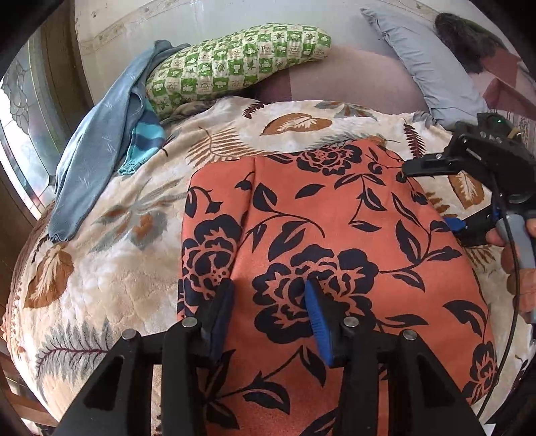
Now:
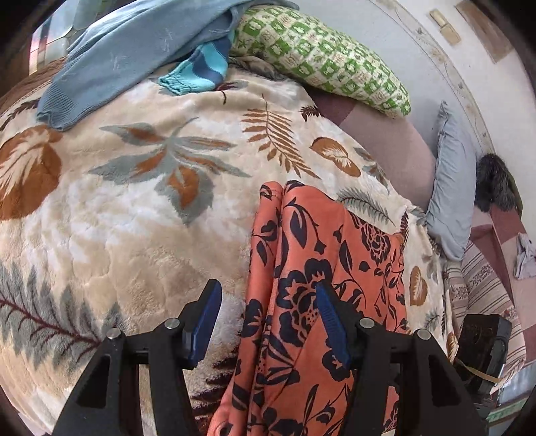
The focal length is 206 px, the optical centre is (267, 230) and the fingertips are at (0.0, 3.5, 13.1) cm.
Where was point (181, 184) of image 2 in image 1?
[139, 227]
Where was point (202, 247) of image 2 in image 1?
[156, 260]
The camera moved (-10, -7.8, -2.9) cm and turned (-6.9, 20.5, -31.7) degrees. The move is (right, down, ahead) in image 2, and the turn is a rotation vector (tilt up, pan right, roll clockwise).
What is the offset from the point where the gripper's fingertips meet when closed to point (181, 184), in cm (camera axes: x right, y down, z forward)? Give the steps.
Match in image 1: (139, 227)
Lens distortion: too large to triangulate
Estimated depth ≈ 16.4 cm
Right of the camera ≈ -7.4 cm
Down from the camera ≈ -4.0 cm
Offset = (right, down, depth) − fingertips = (-7.4, -4.0, 16.4) − (0.0, 3.5, 13.1) = (-7.4, -7.5, 3.3) cm
Between the fingers? no
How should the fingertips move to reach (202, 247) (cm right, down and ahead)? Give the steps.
Match in image 1: (156, 260)
Lens distortion: too large to triangulate
Estimated depth ≈ 15.3 cm
Right of the camera ≈ -5.0 cm
Down from the camera ≈ 1.3 cm
Offset = (right, down, depth) − fingertips = (-5.0, 1.3, 15.3) − (0.0, 3.5, 13.1) = (-5.0, -2.2, 2.2) cm
Between the fingers? no
